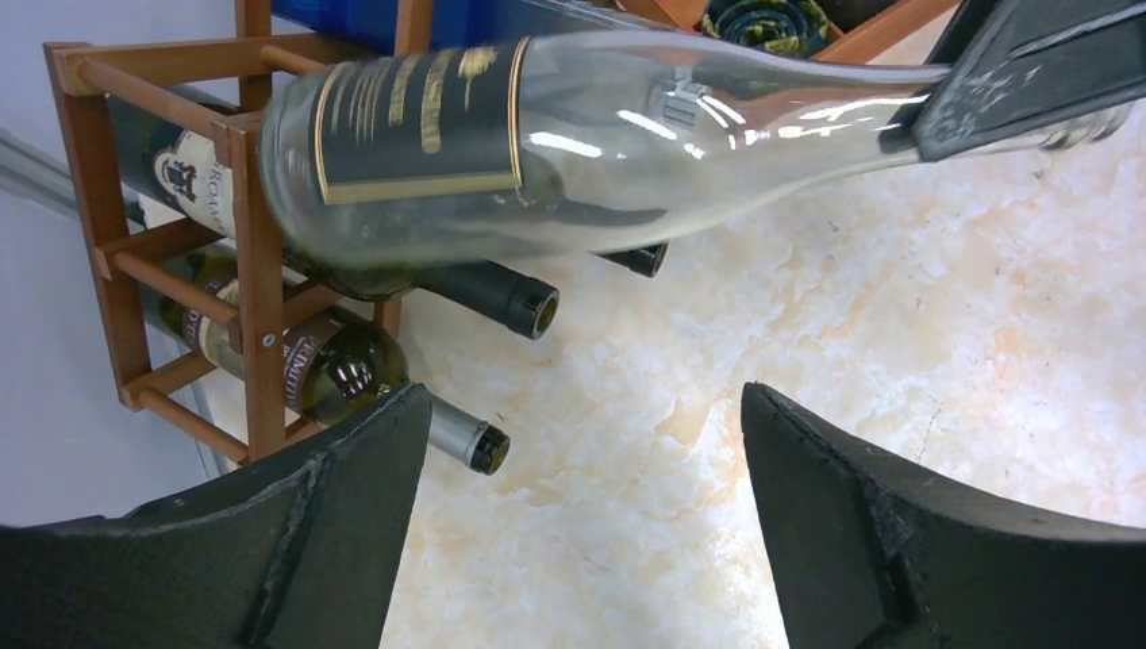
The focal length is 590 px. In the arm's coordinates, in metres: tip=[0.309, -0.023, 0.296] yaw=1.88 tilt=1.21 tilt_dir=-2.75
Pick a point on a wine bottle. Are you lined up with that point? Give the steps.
Wine bottle: at (587, 141)
Where the gripper would land if lowered straight down: (663, 482)
Offset right in the image ≈ 0.000 m
Offset up in the image ≈ 0.085 m
Image right, in the arm's axes = (cos(yaw), sin(yaw)) = (cos(1.88), sin(1.88)) = (-0.304, 0.953)
Image up, in the arm's axes = (-sin(yaw), cos(yaw)) = (-0.953, -0.304)
Move = offset right × image right + offset up × image up = 0.000 × (-0.304, 0.953) + 0.085 × (-0.953, -0.304) = (-0.081, -0.026) m
Target = tip + move = (0.309, -0.023) + (-0.081, -0.026) = (0.228, -0.049) m
Distance to move = √((-0.081)² + (-0.026)²) = 0.085 m
Lined up (within 0.02 m)? 0.085 ≥ 0.02, so no
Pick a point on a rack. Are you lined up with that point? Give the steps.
Rack: at (125, 70)
Where the gripper would land if lowered straight down: (663, 482)
Offset right in the image ≈ -0.245 m
Offset up in the image ≈ 0.185 m
Image right, in the arm's axes = (cos(yaw), sin(yaw)) = (cos(1.88), sin(1.88)) = (-0.304, 0.953)
Image up, in the arm's axes = (-sin(yaw), cos(yaw)) = (-0.953, -0.304)
Move = offset right × image right + offset up × image up = -0.245 × (-0.304, 0.953) + 0.185 × (-0.953, -0.304) = (-0.102, -0.290) m
Target = tip + move = (0.309, -0.023) + (-0.102, -0.290) = (0.207, -0.313) m
Distance to move = √((-0.102)² + (-0.290)²) = 0.307 m
Lined up (within 0.02 m)? 0.307 ≥ 0.02, so no
